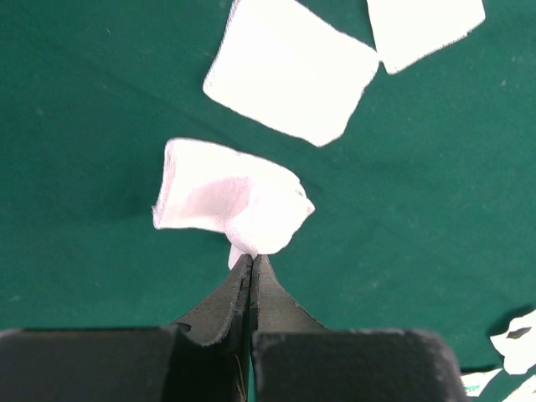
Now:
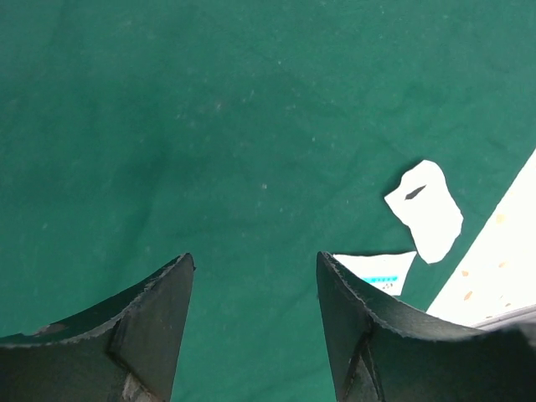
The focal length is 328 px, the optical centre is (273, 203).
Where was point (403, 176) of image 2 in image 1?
[511, 321]
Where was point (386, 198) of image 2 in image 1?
[491, 337]
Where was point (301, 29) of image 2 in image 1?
[460, 226]
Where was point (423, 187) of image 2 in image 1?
[529, 328]
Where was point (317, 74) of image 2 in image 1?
[462, 255]
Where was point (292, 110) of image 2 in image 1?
[433, 282]
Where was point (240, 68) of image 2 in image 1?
[402, 259]
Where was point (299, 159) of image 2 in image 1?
[427, 313]
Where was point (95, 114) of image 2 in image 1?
hidden
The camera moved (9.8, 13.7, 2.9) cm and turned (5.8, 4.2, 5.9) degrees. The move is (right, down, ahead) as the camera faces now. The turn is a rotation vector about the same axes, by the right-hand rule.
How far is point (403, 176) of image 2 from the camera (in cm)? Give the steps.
In image 1: (511, 321)
Lens distortion: small
Corrected for the turn = (511, 321) rotated by (-5.8, -4.2, -5.9) degrees = (496, 329)
Shift in y = 329 - 176 = 153 px
Pixels from centre = 329 - 203 = 126 px
Depth = (focal length * move down - pixels from centre * move ahead) / shift = (328 * 13.7 - 126 * 2.9) / 153 = (4493.6 - 365.4) / 153 = 4128.2 / 153 = 27.0 cm
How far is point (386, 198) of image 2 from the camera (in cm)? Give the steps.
In image 1: (491, 337)
Lens distortion: small
Corrected for the turn = (491, 337) rotated by (-5.8, -4.2, -5.9) degrees = (480, 348)
Shift in y = 348 - 198 = 150 px
Pixels from centre = 348 - 203 = 145 px
Depth = (focal length * move down - pixels from centre * move ahead) / shift = (328 * 13.7 - 145 * 2.9) / 150 = (4493.6 - 420.5) / 150 = 4073.1 / 150 = 27.2 cm
